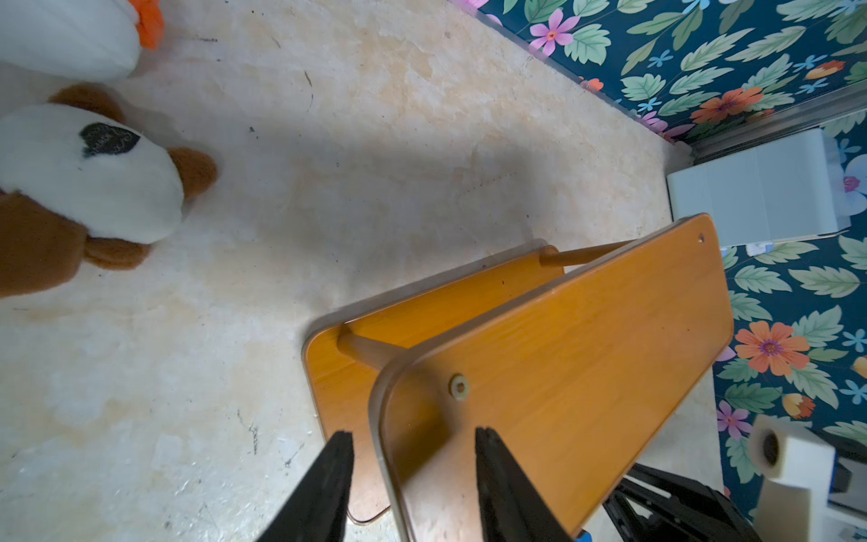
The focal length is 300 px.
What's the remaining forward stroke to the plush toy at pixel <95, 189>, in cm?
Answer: 8.4 cm in the pointing direction.
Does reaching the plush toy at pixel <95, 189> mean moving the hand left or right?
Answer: Looks like left.
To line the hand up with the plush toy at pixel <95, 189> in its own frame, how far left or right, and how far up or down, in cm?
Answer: It's 15.6 cm left and 5.6 cm up.
